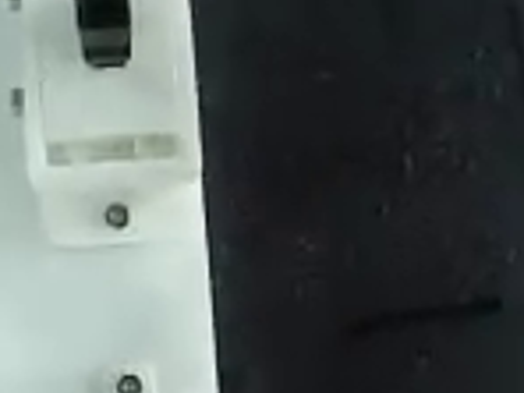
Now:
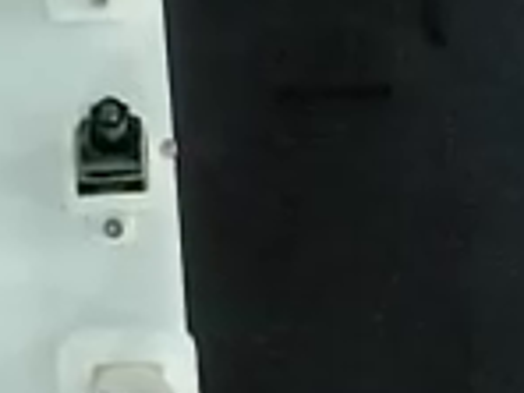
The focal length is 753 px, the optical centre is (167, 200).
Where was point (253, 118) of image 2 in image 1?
[322, 357]
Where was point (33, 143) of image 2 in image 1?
out of view
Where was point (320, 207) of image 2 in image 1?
out of view
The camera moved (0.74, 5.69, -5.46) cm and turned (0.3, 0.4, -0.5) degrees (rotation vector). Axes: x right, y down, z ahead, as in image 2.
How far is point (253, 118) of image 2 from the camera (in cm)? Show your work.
In image 1: (322, 357)
Lens distortion: small
Corrected for the turn = (322, 357) rotated by (-0.3, -0.4, 0.5) degrees = (315, 362)
Disparity in y = 362 − 118 = 244 px
Pixels from centre = 362 − 200 = 162 px
Depth = (focal length × move down − pixels from centre × move ahead) / disparity = (753 × 5.69 − 162 × (-5.46)) / 244 = (4284.57 − (-884.52)) / 244 = 5169.09 / 244 = 21.2 cm
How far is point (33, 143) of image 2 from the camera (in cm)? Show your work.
In image 1: out of view, so can't triangulate
Depth ≈ 19.2 cm
